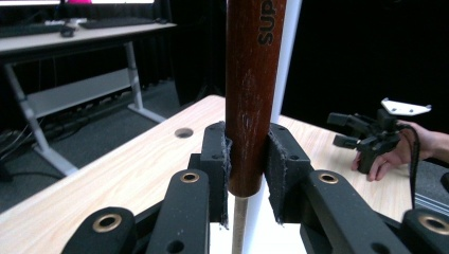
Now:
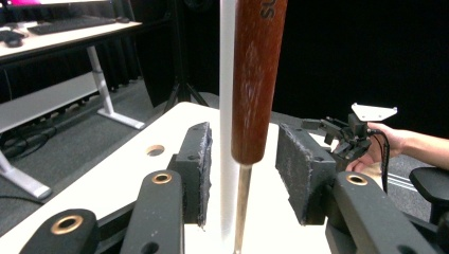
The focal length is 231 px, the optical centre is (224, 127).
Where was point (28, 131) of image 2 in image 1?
[65, 118]
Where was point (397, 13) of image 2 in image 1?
[438, 25]
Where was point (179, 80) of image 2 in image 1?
[207, 82]
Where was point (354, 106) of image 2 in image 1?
[384, 101]
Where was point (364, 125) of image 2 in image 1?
[394, 119]
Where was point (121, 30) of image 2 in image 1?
[156, 29]
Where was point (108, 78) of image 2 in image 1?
[141, 75]
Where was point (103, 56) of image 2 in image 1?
[138, 55]
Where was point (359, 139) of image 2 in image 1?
[387, 133]
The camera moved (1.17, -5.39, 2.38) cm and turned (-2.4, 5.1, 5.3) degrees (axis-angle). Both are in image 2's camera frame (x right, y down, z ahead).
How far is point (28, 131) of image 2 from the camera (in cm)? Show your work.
In image 1: (65, 118)
Lens distortion: small
Corrected for the turn = (65, 118) rotated by (2.4, -5.1, -5.3) degrees = (32, 124)
Parallax in y = 124 - 131 = -7 px, too small to triangulate
Depth: about 172.3 cm
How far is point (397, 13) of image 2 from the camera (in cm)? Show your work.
In image 1: (438, 25)
Lens distortion: small
Corrected for the turn = (438, 25) rotated by (2.4, -5.1, -5.3) degrees = (397, 4)
Parallax in y = 4 - 13 = -9 px, too small to triangulate
Depth: about 101.9 cm
